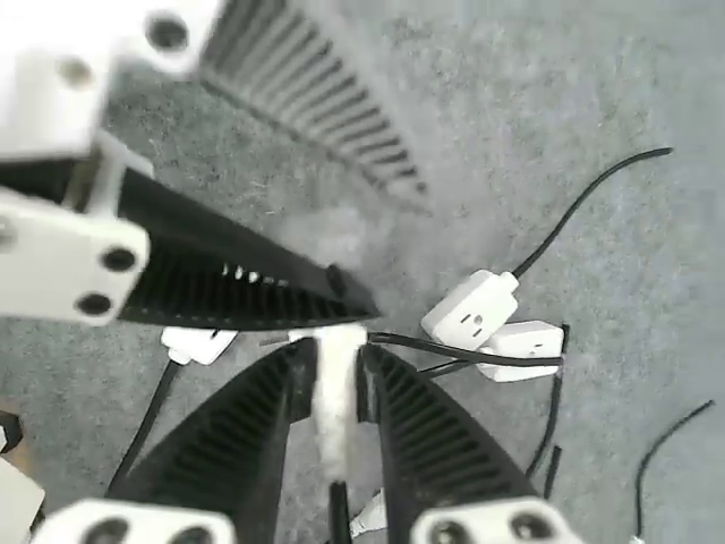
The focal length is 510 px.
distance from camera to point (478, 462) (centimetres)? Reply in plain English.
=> From the lens, point (478, 462) is about 9.0 cm away.
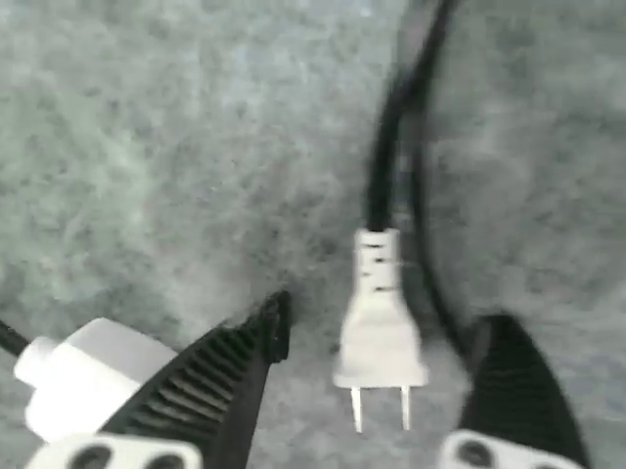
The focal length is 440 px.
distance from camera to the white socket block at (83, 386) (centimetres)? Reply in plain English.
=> From the lens, the white socket block at (83, 386) is about 10.4 cm away.
